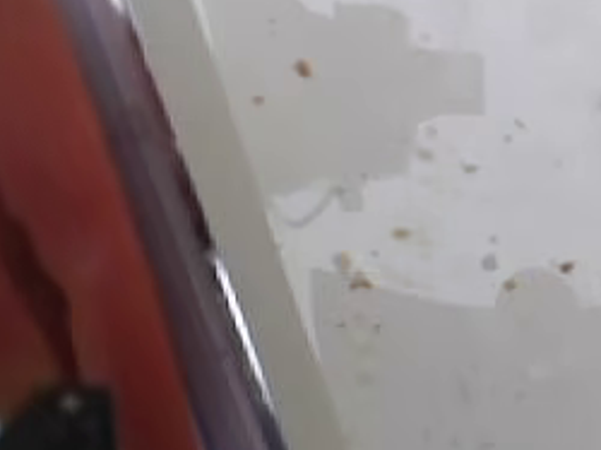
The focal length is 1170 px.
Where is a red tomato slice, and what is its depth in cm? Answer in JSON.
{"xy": [56, 176], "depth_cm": 13.5}
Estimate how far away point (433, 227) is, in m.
0.210
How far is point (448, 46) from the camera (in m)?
0.202
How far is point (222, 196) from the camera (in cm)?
20.3
